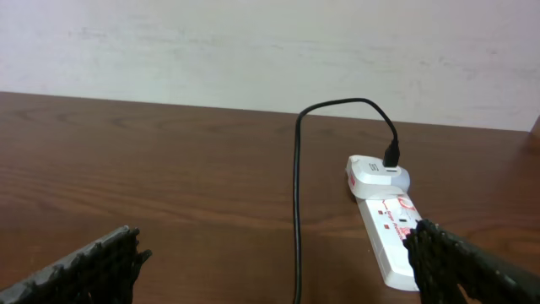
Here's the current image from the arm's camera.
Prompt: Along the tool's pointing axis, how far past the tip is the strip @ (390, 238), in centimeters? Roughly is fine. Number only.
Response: 15

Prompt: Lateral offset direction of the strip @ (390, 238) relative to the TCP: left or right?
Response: right

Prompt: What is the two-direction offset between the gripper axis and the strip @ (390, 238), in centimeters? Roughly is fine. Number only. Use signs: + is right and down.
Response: [13, 13]

